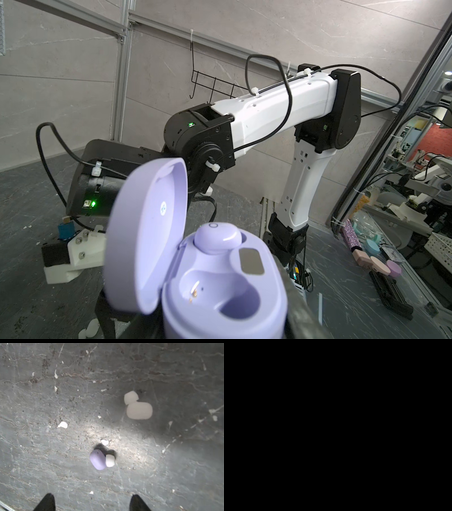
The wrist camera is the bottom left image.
Prompt: Which is the closer one to the gripper tips, the white earbud at (x=137, y=410) or the lavender earbud at (x=97, y=459)? Tell me briefly.
Response: It's the lavender earbud.

